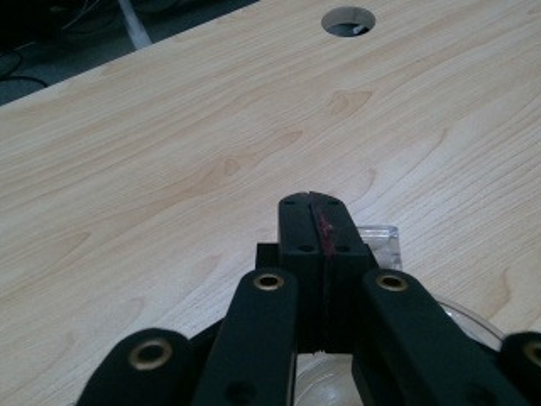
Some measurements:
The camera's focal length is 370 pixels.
Which one is farther, camera-wise: pixel (x=465, y=298) or pixel (x=425, y=92)?
Answer:
Pixel (x=425, y=92).
Which one is farther, camera-wise: pixel (x=81, y=295) or pixel (x=409, y=312)?
Answer:
Pixel (x=81, y=295).
Which one is farther, camera-wise: pixel (x=9, y=271) or pixel (x=27, y=183)?
Answer:
Pixel (x=27, y=183).
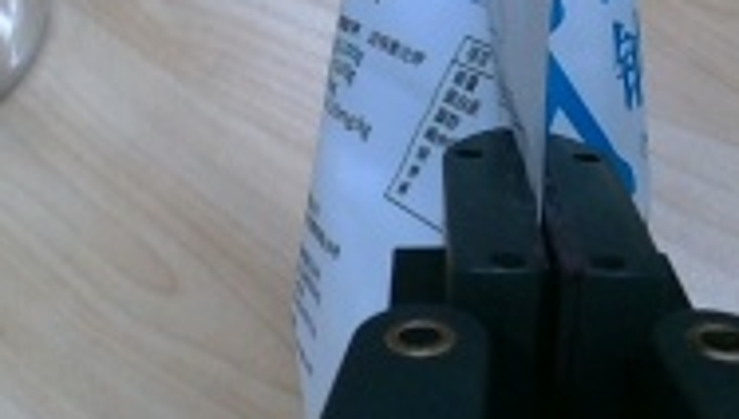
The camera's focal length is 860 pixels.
Which one is farther, camera-wise: pixel (x=626, y=306) or pixel (x=49, y=290)?
Answer:
Pixel (x=49, y=290).
Which one is farther, camera-wise: pixel (x=84, y=413) or pixel (x=160, y=57)?
Answer:
Pixel (x=160, y=57).
Which one is farther, camera-wise: pixel (x=480, y=160) or pixel (x=73, y=167)?
Answer:
Pixel (x=73, y=167).
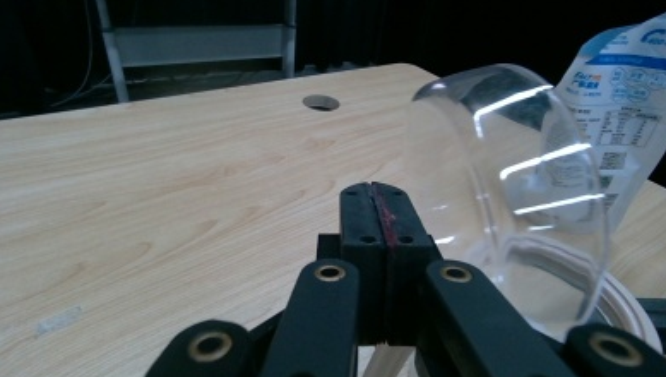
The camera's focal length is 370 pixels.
Which one is farther, camera-wise: pixel (x=28, y=137) or pixel (x=98, y=88)?
Answer:
Pixel (x=98, y=88).
Which one is farther, camera-wise: pixel (x=196, y=204) or pixel (x=374, y=167)?
Answer:
Pixel (x=374, y=167).
